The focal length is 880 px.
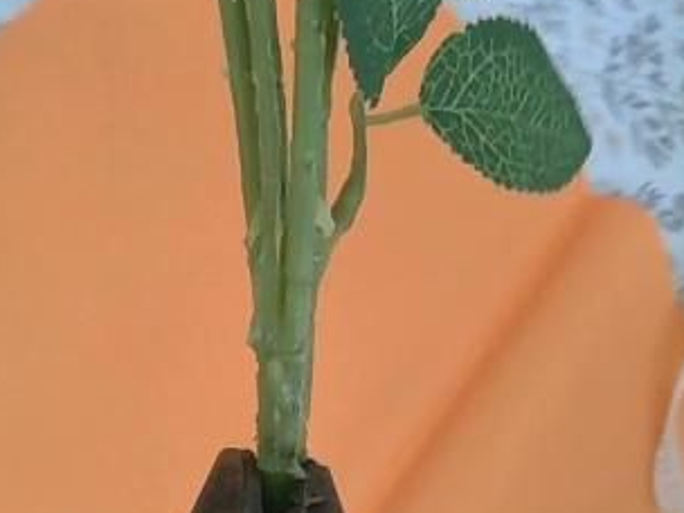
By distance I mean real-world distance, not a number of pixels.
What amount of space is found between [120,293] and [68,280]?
0.02 meters

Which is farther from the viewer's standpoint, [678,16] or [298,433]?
[678,16]

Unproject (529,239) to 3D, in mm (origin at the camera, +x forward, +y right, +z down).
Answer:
(523, 107, -8)

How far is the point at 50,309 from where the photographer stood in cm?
36.8

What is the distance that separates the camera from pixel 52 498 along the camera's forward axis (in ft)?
1.15

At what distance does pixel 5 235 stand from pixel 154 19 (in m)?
0.13

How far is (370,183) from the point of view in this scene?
0.47 metres

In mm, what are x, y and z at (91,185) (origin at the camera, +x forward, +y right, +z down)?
(389, -112, -31)

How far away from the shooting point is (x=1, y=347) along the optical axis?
1.161 feet

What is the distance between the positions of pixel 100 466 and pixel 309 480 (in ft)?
0.87

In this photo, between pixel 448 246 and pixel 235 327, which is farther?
pixel 448 246

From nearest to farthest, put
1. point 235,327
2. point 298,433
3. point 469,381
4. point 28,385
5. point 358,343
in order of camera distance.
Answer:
point 298,433 → point 28,385 → point 235,327 → point 358,343 → point 469,381

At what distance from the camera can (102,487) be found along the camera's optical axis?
0.36 metres

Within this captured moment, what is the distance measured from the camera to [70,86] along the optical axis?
0.39 m

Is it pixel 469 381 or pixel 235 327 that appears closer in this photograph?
pixel 235 327

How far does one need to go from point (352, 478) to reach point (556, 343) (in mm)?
158

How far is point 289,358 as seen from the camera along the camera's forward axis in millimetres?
128

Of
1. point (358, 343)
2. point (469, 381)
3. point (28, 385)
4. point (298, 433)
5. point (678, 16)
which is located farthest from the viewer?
point (678, 16)

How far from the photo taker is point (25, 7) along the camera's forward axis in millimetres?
392

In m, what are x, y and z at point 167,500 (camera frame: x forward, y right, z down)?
(0.377, -0.077, 0.108)

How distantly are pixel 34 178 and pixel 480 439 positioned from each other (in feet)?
0.87

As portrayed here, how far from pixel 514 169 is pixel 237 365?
0.28 metres

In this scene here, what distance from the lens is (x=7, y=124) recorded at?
37.6cm
